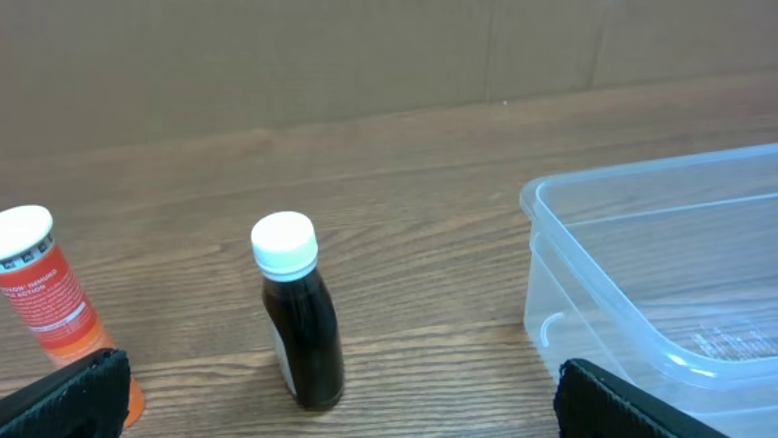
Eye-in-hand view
**Question:** If the end effector travels 200 millimetres straight along where it's pointed, does it stop short of the container at (654,285)? Reply YES or NO.
**Answer:** NO

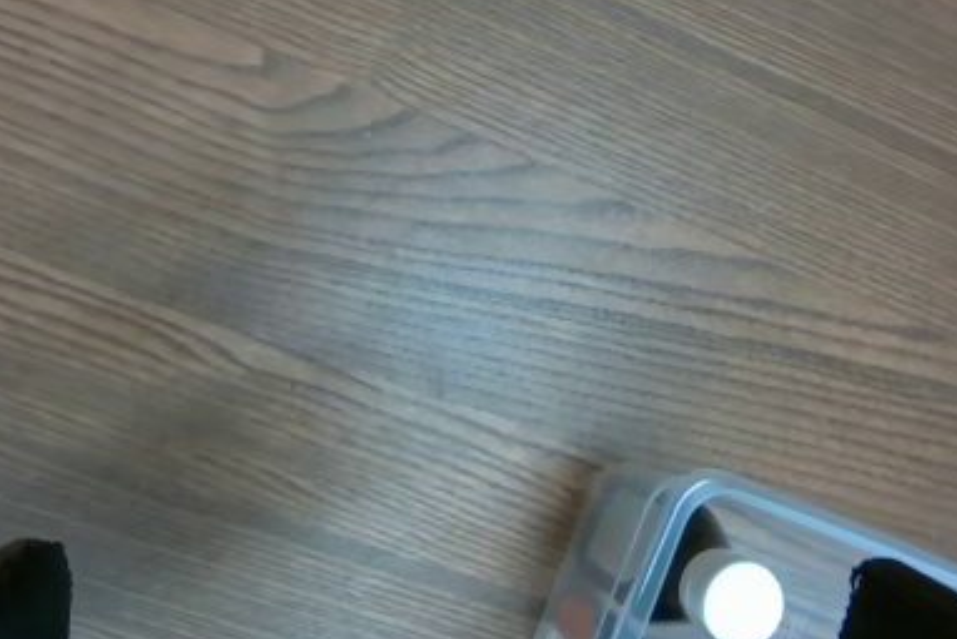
**Question:** If the end effector travels 300 millimetres straight along where it's pointed, does it stop short of the white cap at (732,597)? Reply YES or NO.
**Answer:** NO

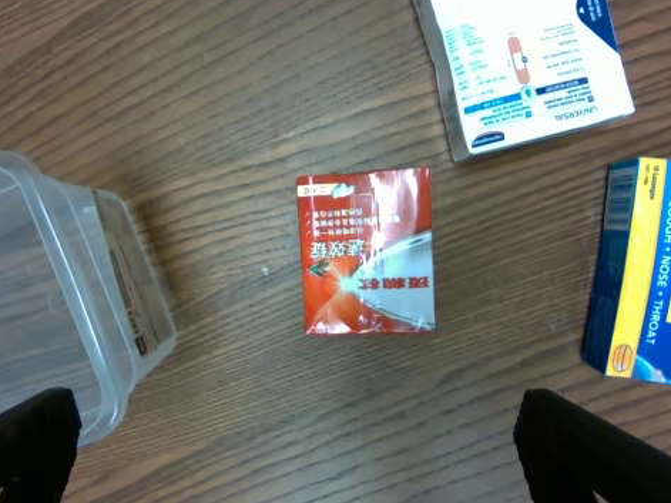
**Question:** If the end effector travels 300 millimetres straight along where it's pointed, does it stop short of the container at (4,302)? Reply YES or NO.
**Answer:** NO

